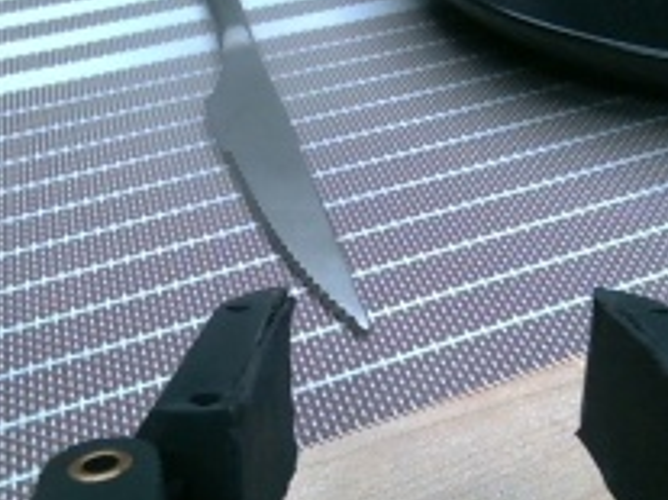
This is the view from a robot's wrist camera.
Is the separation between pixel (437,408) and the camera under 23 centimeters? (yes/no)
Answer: Yes.
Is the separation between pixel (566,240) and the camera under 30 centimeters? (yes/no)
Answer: Yes.
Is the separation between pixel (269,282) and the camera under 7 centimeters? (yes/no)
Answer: No.
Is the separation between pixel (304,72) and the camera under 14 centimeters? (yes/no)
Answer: No.
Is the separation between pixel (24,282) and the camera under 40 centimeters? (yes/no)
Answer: Yes.
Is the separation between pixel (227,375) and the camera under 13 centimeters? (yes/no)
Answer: Yes.
